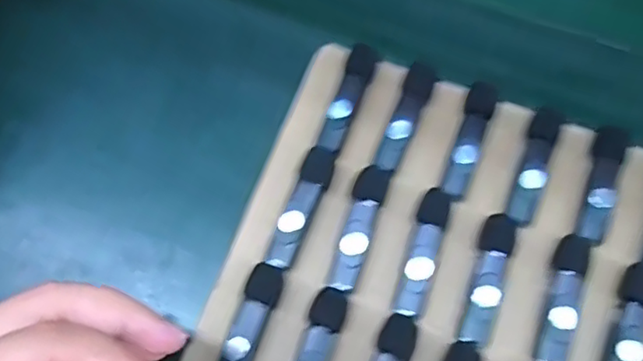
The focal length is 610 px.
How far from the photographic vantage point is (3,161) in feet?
1.10

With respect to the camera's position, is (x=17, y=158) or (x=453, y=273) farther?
(x=17, y=158)

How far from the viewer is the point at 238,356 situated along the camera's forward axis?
28.1 centimetres

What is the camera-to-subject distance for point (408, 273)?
0.30 metres

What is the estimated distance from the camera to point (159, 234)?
317 millimetres

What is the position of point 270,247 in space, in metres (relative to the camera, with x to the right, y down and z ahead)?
(-0.025, 0.033, 0.303)

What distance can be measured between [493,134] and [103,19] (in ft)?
0.76

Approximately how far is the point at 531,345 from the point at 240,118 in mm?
193

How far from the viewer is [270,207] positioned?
31.2 cm

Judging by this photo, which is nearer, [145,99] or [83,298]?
[83,298]

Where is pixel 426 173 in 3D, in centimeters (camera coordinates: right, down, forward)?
(5.5, -0.3, 31.7)

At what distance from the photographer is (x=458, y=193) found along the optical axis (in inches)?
12.42

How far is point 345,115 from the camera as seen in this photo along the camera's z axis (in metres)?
0.32

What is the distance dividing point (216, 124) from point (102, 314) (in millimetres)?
152

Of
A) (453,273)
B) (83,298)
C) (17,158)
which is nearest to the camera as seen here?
(83,298)

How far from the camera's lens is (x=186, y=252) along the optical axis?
0.32 m

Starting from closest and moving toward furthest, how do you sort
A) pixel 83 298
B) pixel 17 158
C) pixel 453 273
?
pixel 83 298 → pixel 453 273 → pixel 17 158

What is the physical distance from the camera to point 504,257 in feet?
0.99

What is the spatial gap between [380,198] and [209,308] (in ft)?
0.34

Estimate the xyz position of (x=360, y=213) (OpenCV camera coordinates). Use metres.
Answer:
(0.019, 0.017, 0.307)

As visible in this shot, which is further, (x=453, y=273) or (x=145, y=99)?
(x=145, y=99)

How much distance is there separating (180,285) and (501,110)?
0.19 m

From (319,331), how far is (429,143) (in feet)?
0.37
